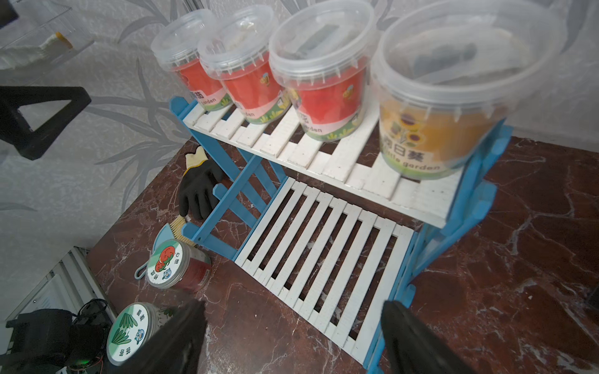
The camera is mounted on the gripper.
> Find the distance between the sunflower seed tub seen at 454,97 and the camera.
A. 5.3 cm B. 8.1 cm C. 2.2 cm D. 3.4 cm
B
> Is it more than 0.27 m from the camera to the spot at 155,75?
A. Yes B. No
A
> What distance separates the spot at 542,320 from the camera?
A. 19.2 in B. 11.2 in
B
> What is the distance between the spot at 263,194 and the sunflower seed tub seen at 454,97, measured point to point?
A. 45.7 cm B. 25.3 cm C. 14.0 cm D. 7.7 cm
A
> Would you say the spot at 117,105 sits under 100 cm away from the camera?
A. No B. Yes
B
